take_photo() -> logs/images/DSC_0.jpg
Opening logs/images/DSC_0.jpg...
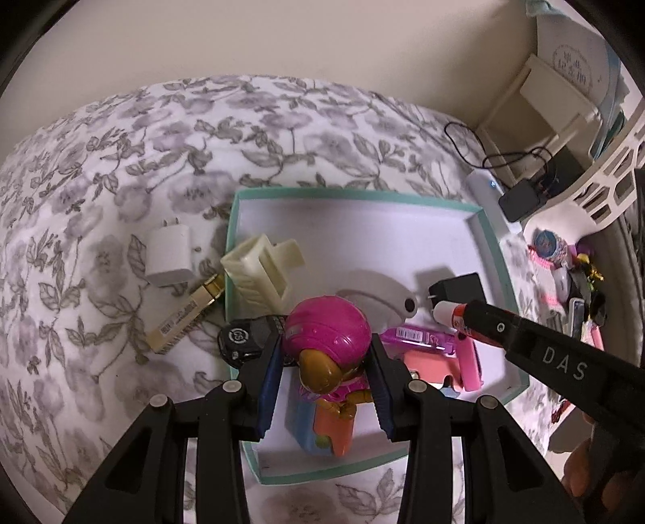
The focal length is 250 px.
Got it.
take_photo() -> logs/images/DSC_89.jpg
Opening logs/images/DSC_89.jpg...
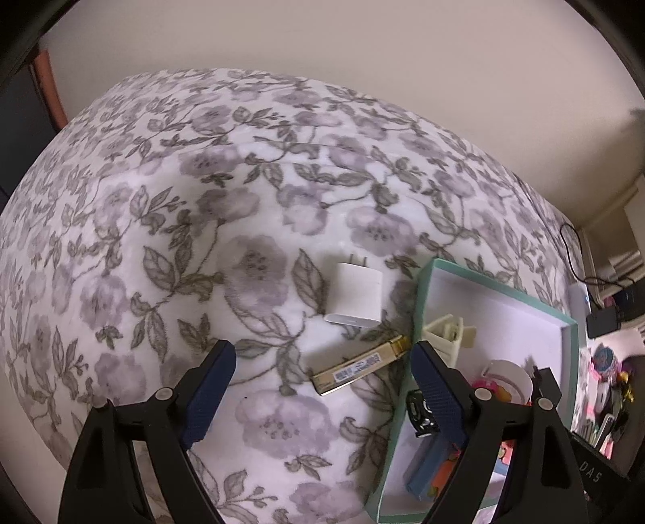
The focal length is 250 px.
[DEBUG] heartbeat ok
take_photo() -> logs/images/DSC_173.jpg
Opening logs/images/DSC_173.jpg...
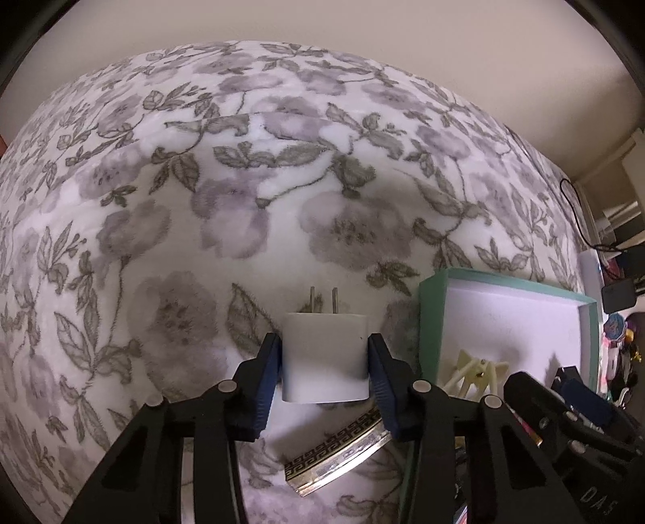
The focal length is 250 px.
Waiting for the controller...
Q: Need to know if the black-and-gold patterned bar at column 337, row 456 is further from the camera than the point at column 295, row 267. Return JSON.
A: {"estimate": false}
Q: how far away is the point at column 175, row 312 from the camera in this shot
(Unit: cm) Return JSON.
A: {"estimate_cm": 12.5}
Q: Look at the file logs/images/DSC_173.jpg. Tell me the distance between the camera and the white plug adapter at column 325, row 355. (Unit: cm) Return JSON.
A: {"estimate_cm": 10.8}
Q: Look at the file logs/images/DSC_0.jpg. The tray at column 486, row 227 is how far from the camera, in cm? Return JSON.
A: {"estimate_cm": 26.2}
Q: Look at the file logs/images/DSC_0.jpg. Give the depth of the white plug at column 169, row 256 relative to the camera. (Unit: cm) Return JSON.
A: {"estimate_cm": 16.8}
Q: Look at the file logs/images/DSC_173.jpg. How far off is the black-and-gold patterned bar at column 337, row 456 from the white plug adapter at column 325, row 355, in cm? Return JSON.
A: {"estimate_cm": 5.5}
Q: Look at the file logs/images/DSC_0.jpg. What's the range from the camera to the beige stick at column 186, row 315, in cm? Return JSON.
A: {"estimate_cm": 16.2}
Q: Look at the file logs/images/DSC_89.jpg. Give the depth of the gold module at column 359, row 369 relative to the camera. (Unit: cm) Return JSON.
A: {"estimate_cm": 17.0}
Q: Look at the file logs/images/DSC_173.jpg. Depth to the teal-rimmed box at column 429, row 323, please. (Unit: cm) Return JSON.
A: {"estimate_cm": 13.0}
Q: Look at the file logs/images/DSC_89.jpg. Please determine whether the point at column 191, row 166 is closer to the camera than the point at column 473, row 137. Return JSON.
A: {"estimate": true}
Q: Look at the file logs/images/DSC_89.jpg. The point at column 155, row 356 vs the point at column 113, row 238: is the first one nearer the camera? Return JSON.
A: {"estimate": true}
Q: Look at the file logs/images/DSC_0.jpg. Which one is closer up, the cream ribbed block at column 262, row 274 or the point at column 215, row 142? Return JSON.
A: {"estimate": "cream ribbed block at column 262, row 274"}
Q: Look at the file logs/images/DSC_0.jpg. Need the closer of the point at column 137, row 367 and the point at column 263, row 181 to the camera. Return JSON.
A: {"estimate": "point at column 137, row 367"}
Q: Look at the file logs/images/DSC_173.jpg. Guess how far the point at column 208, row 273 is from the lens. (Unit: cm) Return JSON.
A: {"estimate_cm": 13.5}
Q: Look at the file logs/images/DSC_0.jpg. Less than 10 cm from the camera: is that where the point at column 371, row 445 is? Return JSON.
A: {"estimate": false}
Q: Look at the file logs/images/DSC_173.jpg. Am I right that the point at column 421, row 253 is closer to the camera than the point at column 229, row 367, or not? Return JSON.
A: {"estimate": false}
